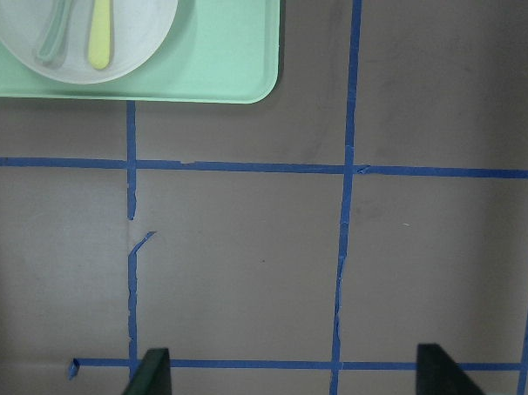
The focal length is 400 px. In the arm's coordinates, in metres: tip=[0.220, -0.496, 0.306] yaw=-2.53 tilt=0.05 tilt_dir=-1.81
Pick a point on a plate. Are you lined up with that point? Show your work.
Plate: pixel (141, 25)
Where the gripper would land: (264, 241)
Error right in the picture ≈ -0.125 m
Error up in the picture ≈ 0.236 m
Picture right, in the arm's axes = (cos(yaw), sin(yaw)) = (cos(-2.53), sin(-2.53)) = (-0.819, -0.574)
Picture up, in the arm's axes = (-sin(yaw), cos(yaw)) = (0.574, -0.819)
Move = error right × picture right + error up × picture up = -0.125 × (-0.819, -0.574) + 0.236 × (0.574, -0.819) = (0.238, -0.122) m
New position = tip + move = (0.220, -0.496) + (0.238, -0.122) = (0.458, -0.618) m
Length of the move = √(0.238² + (-0.122)²) = 0.267 m
Lined up (within 0.02 m)? 0.267 ≥ 0.02, so no
